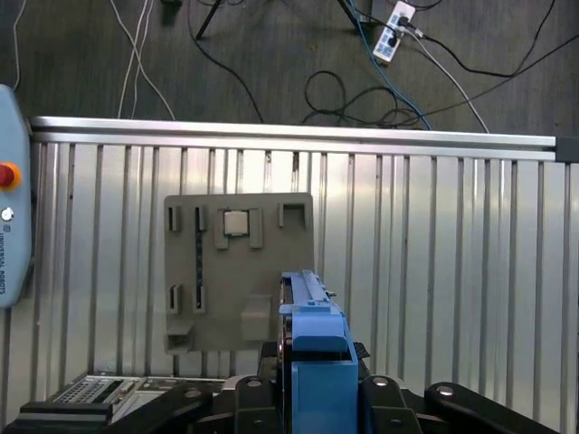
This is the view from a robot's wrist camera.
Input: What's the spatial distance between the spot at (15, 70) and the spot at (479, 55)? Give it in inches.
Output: 70.6 in
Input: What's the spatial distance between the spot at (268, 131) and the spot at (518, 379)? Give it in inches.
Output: 20.1 in
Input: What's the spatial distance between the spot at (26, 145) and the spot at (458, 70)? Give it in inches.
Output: 57.4 in
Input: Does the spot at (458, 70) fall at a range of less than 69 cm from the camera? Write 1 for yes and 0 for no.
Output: 0
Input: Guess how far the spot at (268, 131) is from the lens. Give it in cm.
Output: 51.4 cm
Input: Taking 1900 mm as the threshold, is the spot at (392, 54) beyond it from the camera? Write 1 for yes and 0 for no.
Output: 0
